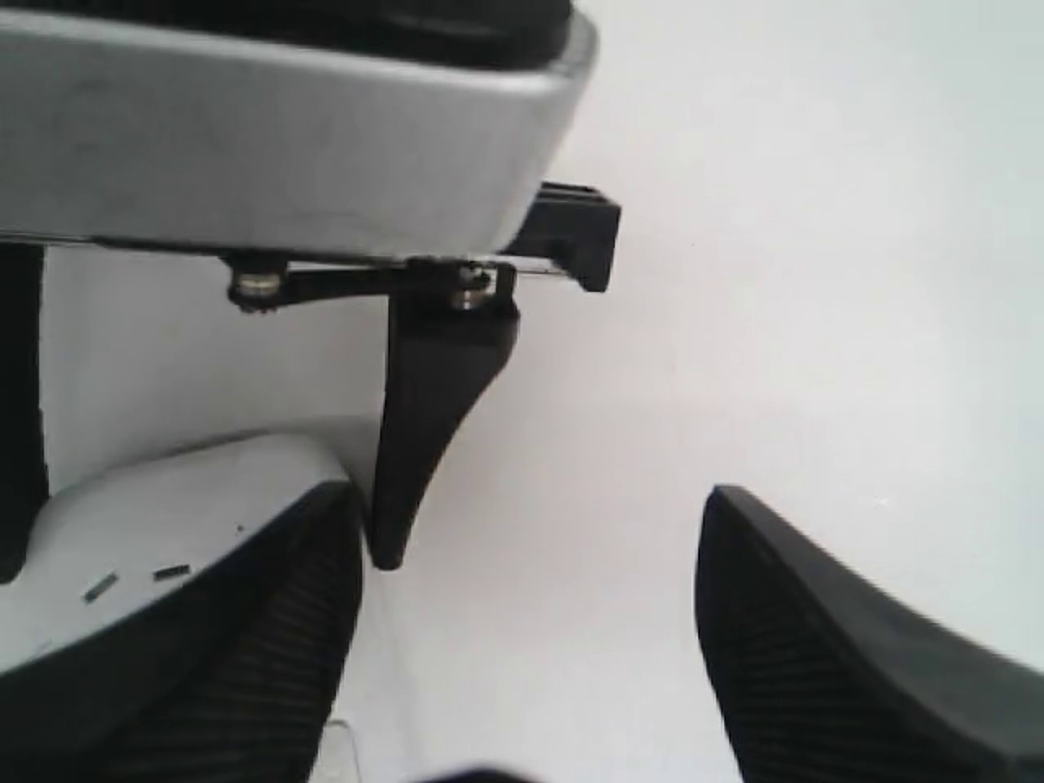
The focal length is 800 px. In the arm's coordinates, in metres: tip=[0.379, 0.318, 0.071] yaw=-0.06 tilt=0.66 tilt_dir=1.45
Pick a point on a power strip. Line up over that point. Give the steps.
Power strip: pixel (149, 557)
Spot straight below the gripper: (501, 591)
Gap right in the picture ≈ -0.076 m
Gap up in the picture ≈ 0.005 m
Picture right, in the arm's axes = (cos(yaw), sin(yaw)) = (cos(-0.06), sin(-0.06)) = (0.998, -0.060)
Picture up, in the arm's axes = (-sin(yaw), cos(yaw)) = (0.060, 0.998)
Move = gap right × picture right + gap up × picture up = -0.076 × (0.998, -0.060) + 0.005 × (0.060, 0.998) = (-0.076, 0.010) m
New position = tip + move = (0.379, 0.318) + (-0.076, 0.010) = (0.303, 0.328) m
Length of the move = √((-0.076)² + 0.010²) = 0.077 m
Lined up before the move (within 0.02 m)? 0.077 ≥ 0.02, so no
